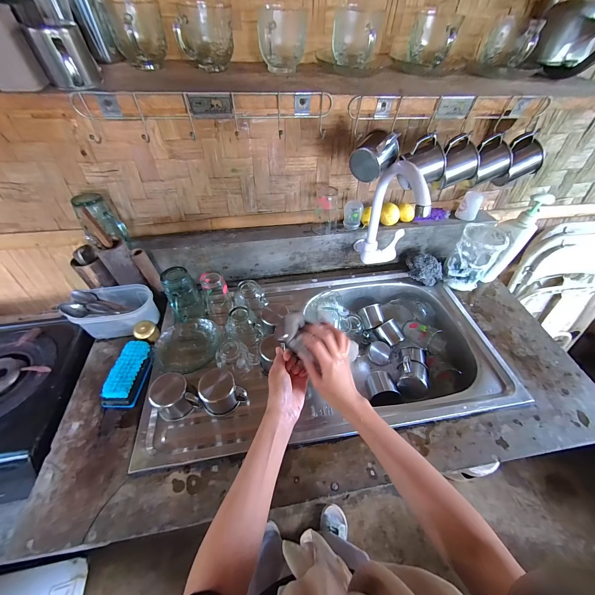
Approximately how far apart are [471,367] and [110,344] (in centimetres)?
82.6

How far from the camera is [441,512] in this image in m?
0.304

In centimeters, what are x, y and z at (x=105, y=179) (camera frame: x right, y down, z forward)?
(-43.2, -26.5, 57.9)

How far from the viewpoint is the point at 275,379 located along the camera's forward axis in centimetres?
39.3

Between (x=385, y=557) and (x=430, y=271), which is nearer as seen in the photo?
(x=430, y=271)

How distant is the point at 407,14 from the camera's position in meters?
0.488

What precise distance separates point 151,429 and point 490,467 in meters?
1.258

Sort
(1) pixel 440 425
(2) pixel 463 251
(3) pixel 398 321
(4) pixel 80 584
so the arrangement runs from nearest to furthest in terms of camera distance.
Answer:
(1) pixel 440 425, (2) pixel 463 251, (3) pixel 398 321, (4) pixel 80 584

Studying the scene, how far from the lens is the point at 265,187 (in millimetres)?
662

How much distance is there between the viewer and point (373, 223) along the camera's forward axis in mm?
608

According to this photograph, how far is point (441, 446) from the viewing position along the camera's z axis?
0.460 meters

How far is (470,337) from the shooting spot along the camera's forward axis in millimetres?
616

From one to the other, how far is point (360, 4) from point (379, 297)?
0.624 meters

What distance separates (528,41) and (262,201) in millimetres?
576

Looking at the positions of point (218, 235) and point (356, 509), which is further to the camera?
point (356, 509)

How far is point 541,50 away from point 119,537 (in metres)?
1.124

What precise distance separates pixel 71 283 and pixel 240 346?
55.1 cm

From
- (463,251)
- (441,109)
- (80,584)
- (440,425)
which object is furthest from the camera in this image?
(80,584)

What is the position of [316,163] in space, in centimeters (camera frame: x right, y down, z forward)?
(4.9, -33.4, 64.4)

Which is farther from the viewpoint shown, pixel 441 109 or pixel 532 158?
pixel 532 158

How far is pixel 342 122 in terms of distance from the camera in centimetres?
58.4

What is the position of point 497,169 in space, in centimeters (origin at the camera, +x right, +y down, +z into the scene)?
(37.7, -24.1, 48.5)

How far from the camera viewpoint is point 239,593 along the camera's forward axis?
0.273 m
